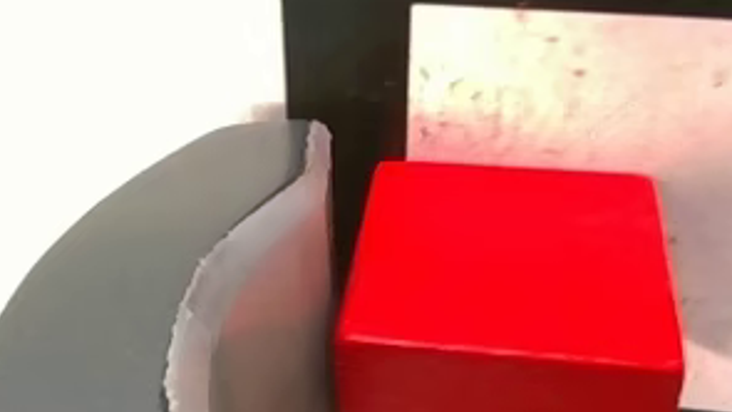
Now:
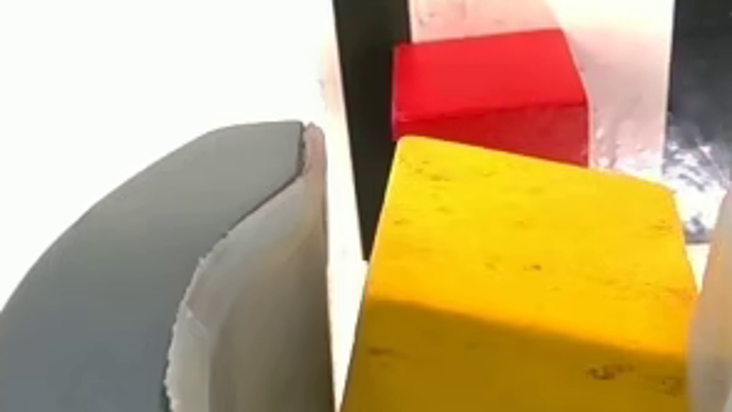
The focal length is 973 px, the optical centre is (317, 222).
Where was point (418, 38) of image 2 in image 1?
[416, 156]
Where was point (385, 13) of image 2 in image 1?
[368, 111]
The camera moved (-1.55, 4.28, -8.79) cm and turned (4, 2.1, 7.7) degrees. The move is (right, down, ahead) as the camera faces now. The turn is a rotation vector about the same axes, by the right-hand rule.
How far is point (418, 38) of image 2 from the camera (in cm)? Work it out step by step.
Same point in image 1: (416, 156)
Lens distortion: small
With the camera's turn undone = (416, 156) rotated by (-4, -2.1, -7.7) degrees = (375, 214)
Parallax in y = 214 − 38 = 176 px
Pixels from centre = 214 − 222 = -8 px
Depth = (focal length × move down − pixels from centre × move ahead) / parallax = (973 × 4.28 − (-8) × (-8.79)) / 176 = (4164.44 − 70.32) / 176 = 4094.12 / 176 = 23.3 cm
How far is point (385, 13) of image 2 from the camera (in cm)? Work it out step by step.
Same point in image 1: (368, 111)
Lens distortion: small
With the camera's turn undone = (368, 111) rotated by (-4, -2.1, -7.7) degrees = (322, 176)
Parallax in y = 176 − 13 = 163 px
Pixels from centre = 176 − 222 = -46 px
Depth = (focal length × move down − pixels from centre × move ahead) / parallax = (973 × 4.28 − (-46) × (-8.79)) / 163 = (4164.44 − 404.34) / 163 = 3760.1 / 163 = 23.1 cm
